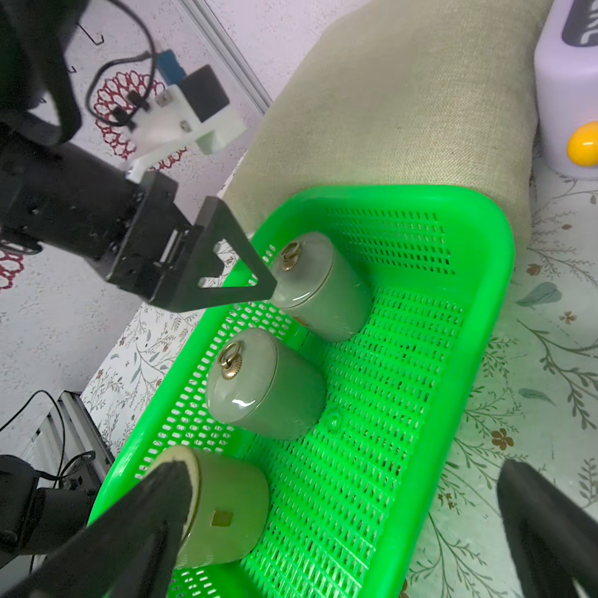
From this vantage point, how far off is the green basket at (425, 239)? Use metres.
0.302 metres
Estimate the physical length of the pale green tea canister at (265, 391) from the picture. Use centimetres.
11.0 centimetres
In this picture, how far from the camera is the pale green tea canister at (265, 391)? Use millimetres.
275 millimetres
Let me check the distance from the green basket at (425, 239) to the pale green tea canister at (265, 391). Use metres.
0.185 metres
